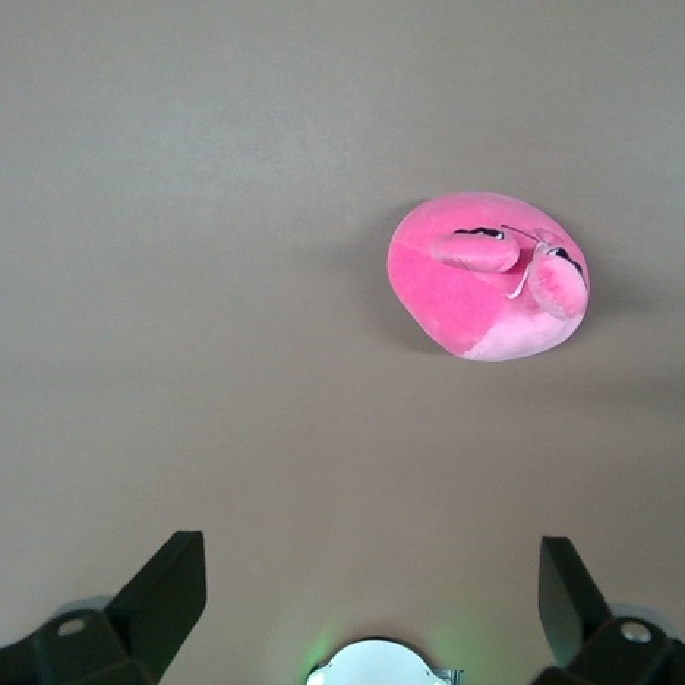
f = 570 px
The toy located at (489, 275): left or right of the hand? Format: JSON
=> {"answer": "right"}
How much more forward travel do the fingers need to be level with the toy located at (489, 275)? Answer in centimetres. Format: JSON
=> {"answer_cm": 27.3}
